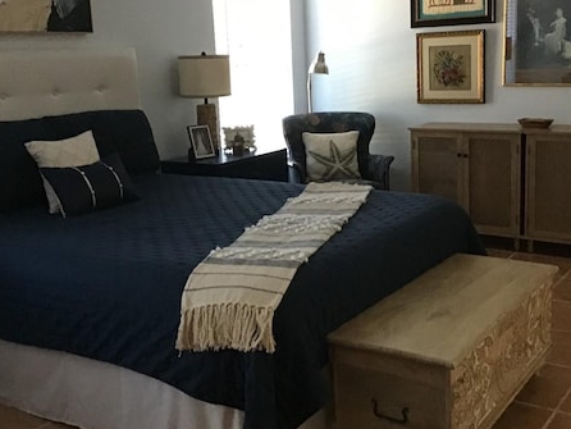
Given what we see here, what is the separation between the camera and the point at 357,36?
541 cm

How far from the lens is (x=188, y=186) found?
3.78 m

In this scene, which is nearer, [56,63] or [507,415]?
[507,415]

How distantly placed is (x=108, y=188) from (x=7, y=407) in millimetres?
1012

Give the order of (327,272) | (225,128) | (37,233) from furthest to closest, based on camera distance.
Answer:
(225,128)
(37,233)
(327,272)

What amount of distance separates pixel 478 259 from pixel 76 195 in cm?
178

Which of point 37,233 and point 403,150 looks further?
point 403,150

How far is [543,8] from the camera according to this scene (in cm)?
454

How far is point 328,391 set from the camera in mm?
2233

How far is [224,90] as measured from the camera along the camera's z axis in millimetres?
4474

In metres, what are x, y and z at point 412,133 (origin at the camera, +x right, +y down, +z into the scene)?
(0.87, -0.55, 4.84)

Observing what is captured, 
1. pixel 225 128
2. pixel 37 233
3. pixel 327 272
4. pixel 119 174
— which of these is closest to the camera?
pixel 327 272

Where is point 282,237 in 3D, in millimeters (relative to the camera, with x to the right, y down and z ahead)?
(-11, 84, 2638)

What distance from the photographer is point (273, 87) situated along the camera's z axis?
5446 millimetres

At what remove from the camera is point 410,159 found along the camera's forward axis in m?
5.22

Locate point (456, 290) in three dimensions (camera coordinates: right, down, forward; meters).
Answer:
(0.63, 0.28, 2.63)

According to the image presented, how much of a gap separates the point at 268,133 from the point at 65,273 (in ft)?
9.93

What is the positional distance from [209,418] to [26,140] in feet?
5.84

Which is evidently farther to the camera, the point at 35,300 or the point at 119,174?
the point at 119,174

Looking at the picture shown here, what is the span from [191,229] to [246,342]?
0.87 meters

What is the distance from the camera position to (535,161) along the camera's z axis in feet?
14.5

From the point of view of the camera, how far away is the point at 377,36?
17.4ft

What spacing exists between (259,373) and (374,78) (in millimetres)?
3691
